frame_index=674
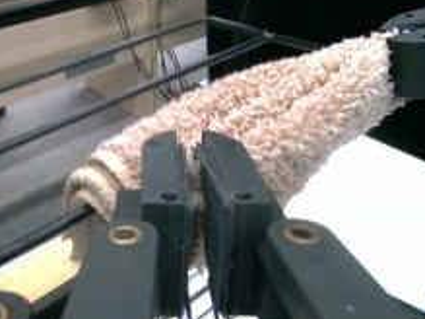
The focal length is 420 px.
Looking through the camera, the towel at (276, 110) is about 0.144 m away.
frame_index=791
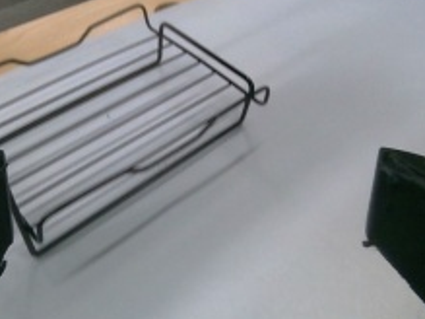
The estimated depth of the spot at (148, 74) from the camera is 0.388 m.
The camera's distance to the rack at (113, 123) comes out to 0.342 m.
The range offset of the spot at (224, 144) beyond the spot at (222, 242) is 0.058 m.
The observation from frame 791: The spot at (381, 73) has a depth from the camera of 0.435 m.
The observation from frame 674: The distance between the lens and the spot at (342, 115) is 0.151 m.
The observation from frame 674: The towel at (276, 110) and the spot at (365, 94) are 0.033 m apart.
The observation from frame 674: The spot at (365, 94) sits 0.154 m from the camera.
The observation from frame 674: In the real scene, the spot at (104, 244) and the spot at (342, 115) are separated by 0.108 m, point to point.
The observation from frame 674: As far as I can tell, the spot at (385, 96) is 0.159 m from the camera.
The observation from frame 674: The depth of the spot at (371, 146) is 0.633 m.
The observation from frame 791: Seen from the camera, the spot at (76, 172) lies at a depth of 0.305 m.
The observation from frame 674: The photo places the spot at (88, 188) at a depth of 0.104 m.
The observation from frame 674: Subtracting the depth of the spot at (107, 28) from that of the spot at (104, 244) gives -1.402 m.
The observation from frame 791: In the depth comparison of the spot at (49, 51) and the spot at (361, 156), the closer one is the spot at (361, 156).
